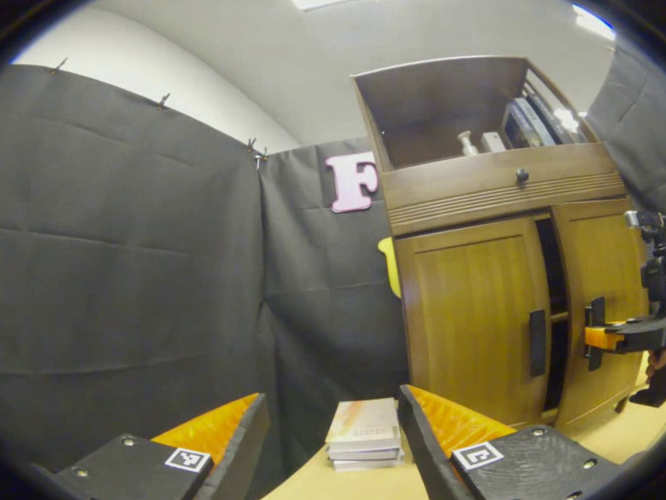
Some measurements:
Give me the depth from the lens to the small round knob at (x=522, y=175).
~486 millimetres
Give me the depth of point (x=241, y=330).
~991 millimetres
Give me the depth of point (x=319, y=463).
~554 millimetres
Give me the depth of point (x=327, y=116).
~2928 millimetres
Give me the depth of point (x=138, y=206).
~724 millimetres
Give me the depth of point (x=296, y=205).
~1375 millimetres
